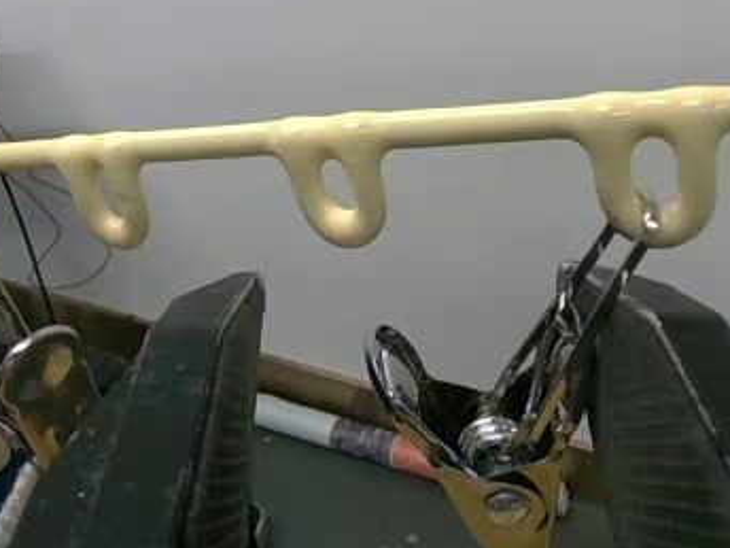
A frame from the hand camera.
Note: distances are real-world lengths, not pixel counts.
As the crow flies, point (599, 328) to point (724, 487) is 3.0 cm.
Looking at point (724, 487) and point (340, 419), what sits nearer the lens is point (724, 487).
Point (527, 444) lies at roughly 10.9 cm from the camera.
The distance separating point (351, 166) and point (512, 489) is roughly 4.8 cm.
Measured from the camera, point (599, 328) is 9.5 cm away.
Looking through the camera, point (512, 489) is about 11.3 cm away.
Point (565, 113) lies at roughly 9.8 cm from the camera.
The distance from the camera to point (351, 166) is 10.4 cm.
